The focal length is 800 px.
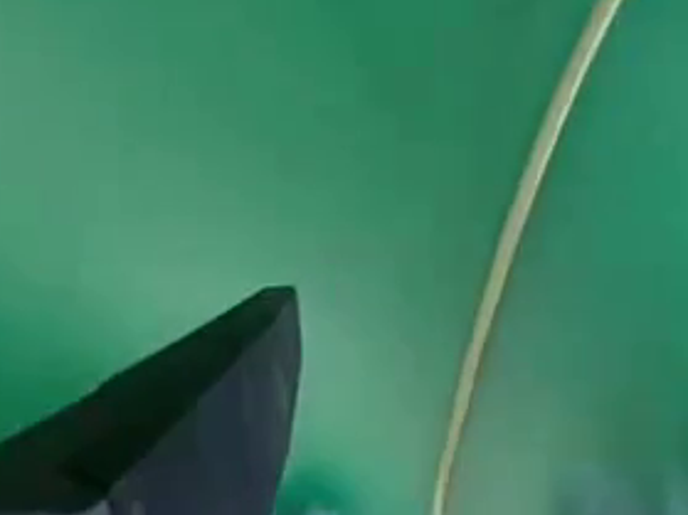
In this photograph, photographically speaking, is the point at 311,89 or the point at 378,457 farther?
the point at 378,457

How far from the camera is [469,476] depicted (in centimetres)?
27.3

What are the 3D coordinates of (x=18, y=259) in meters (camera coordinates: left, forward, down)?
(0.105, 0.275, 0.000)

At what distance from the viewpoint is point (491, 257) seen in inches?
8.73

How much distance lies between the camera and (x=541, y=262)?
0.716 ft

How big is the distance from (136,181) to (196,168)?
0.02 m

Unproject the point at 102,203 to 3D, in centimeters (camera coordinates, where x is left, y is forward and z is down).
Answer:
(7.2, 25.1, -1.7)

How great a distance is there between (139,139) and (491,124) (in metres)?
0.10

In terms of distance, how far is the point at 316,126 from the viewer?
214 millimetres

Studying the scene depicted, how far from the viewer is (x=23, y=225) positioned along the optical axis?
26.6cm

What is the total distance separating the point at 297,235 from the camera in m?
0.24

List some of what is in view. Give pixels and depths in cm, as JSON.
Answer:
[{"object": "stem", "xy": [546, 146], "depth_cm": 19.8}]

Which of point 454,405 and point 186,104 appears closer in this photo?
point 186,104

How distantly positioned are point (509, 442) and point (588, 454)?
0.03m

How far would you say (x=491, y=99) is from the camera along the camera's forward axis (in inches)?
7.71

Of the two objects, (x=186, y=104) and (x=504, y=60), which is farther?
(x=186, y=104)

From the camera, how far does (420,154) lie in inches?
8.28

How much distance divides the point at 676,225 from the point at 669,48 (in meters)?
0.05
